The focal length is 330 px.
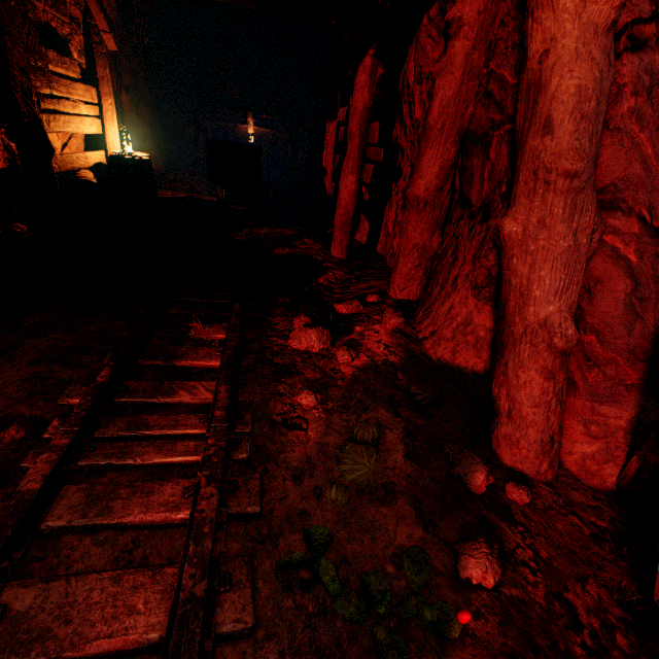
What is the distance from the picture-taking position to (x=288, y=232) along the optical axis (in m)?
6.29

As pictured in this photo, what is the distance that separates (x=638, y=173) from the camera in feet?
6.10

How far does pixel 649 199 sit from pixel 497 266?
869mm

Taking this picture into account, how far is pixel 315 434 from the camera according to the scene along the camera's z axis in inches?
77.7

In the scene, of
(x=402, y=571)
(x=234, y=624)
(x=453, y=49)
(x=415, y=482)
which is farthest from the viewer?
(x=453, y=49)

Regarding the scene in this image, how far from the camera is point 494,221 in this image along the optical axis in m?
2.56

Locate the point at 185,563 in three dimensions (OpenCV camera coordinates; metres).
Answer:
(-0.52, 0.85, 1.20)

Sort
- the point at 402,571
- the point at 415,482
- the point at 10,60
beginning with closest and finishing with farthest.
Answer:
the point at 402,571, the point at 415,482, the point at 10,60

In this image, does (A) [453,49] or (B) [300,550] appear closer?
(B) [300,550]

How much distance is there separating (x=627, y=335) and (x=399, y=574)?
1774 mm

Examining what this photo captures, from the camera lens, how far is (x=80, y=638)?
1.05m

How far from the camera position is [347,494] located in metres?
1.66

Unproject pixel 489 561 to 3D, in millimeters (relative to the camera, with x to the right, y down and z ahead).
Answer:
(658, 954, 1354)

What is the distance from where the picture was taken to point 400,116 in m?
4.97

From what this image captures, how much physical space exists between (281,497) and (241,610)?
509 millimetres

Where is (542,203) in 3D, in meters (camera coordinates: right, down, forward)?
(1.16, -0.69, 1.79)

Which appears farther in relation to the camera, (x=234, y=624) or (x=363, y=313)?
(x=363, y=313)

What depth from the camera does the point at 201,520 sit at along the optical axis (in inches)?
52.6

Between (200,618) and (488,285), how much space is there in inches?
99.9

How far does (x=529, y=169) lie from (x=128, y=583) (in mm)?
2685

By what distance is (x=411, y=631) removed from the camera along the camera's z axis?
1246 millimetres

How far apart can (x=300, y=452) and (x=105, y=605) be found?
0.99 metres

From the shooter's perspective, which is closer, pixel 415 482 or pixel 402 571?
pixel 402 571
